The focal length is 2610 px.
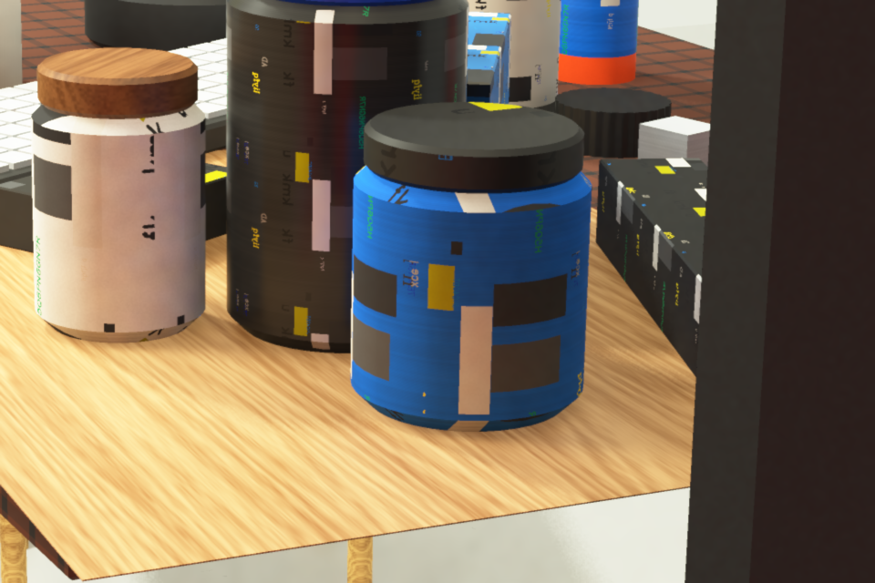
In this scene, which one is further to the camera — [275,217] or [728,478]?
[275,217]

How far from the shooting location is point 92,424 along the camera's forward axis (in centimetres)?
88.0

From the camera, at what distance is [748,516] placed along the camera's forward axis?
47.5 centimetres

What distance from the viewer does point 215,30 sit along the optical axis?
1.458 meters

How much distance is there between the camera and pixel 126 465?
84.2 cm

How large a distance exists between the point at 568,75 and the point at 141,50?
480 mm

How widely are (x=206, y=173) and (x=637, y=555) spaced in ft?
7.264

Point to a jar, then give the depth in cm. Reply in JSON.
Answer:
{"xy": [470, 266], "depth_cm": 85.8}

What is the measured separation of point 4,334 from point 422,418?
0.604 feet

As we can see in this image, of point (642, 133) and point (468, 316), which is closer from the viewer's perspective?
point (468, 316)

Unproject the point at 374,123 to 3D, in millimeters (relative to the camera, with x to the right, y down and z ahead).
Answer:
(-22, -57, 885)

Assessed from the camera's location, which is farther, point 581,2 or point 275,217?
point 581,2

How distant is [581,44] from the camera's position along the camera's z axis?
4.652ft

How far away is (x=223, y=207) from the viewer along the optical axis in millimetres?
1106

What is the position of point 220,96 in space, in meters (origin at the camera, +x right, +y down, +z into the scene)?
(-0.108, -0.097, 1.293)

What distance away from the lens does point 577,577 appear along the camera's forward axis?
318.7 centimetres

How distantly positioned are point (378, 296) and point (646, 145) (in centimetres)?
32.1

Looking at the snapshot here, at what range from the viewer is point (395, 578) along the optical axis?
317.1 cm
